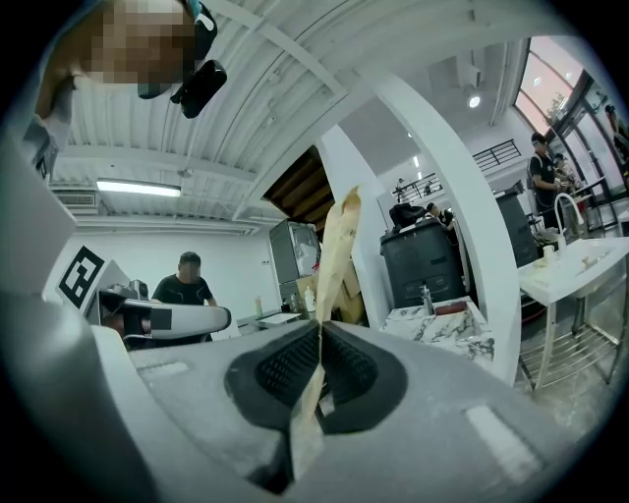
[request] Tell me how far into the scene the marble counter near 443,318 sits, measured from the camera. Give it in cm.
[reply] 58.1cm
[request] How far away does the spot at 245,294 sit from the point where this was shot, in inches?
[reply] 122.0in
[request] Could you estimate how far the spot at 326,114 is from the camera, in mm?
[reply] 1244mm
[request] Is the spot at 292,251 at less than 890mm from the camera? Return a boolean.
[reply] false
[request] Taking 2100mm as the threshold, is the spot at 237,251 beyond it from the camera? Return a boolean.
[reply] true
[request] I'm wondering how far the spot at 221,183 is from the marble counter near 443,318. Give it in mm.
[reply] 3093mm
